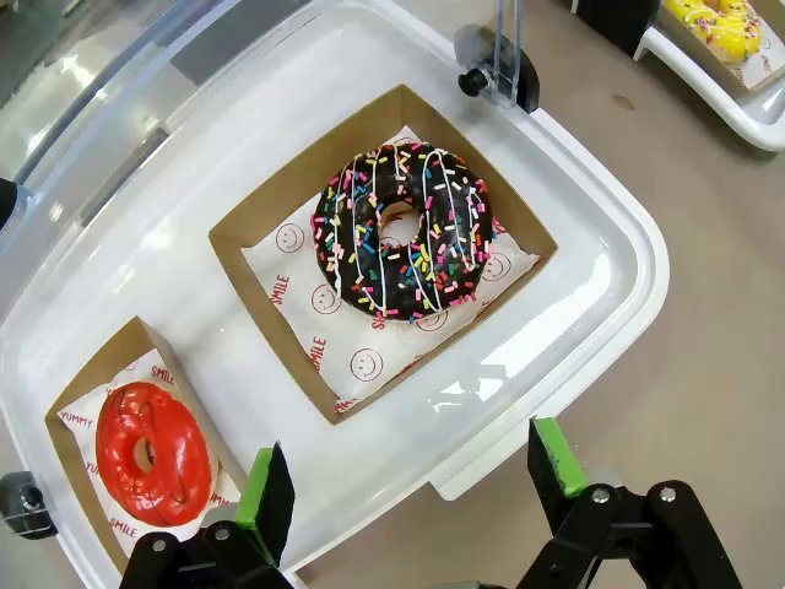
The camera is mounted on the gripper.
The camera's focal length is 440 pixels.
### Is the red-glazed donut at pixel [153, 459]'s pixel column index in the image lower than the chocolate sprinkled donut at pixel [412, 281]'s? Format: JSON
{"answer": "yes"}

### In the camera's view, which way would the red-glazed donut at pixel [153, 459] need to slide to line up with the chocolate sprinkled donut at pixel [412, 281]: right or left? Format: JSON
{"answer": "right"}

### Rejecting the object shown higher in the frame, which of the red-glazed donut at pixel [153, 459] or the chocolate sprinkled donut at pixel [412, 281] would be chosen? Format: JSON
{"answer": "the red-glazed donut"}

